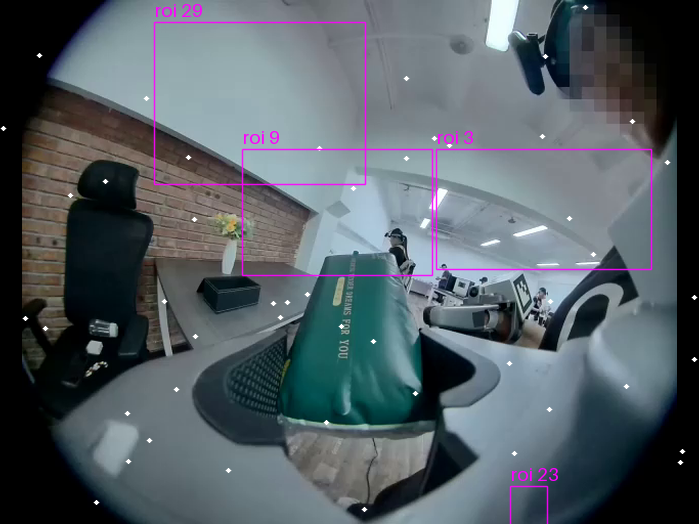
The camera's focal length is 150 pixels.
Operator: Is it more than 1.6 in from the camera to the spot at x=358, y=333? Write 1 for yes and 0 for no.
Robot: 1
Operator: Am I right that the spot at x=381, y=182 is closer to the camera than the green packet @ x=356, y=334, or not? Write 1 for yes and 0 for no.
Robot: 0
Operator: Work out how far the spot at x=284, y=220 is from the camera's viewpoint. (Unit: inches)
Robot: 52.9 in.
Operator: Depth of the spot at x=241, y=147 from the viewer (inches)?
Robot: 26.2 in.
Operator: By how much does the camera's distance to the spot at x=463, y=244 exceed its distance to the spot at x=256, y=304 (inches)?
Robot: 158.8 in.
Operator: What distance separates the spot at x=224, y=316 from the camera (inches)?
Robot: 16.4 in.
